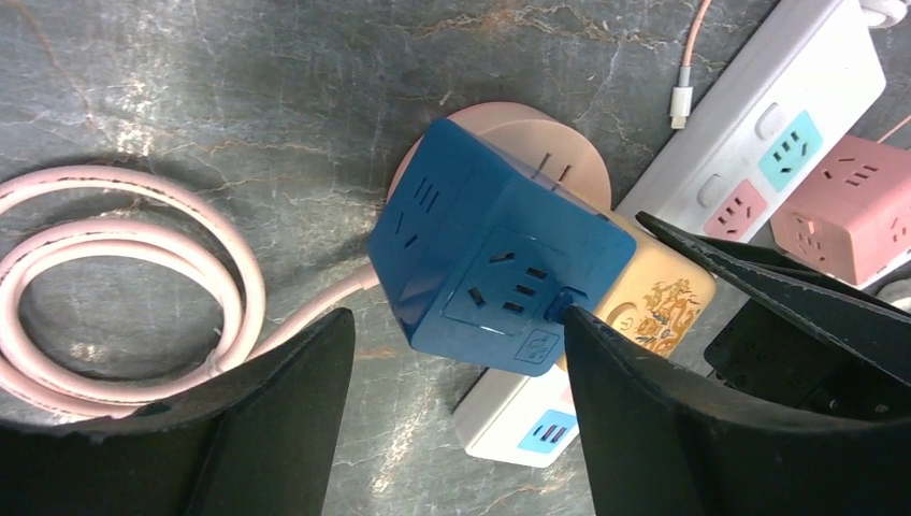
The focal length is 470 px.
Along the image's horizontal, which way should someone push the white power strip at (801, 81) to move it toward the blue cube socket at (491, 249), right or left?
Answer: Left
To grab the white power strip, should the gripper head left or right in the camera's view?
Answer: Right
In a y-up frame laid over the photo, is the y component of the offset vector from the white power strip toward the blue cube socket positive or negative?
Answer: Negative
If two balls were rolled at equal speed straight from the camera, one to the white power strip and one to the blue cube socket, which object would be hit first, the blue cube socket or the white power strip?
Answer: The blue cube socket
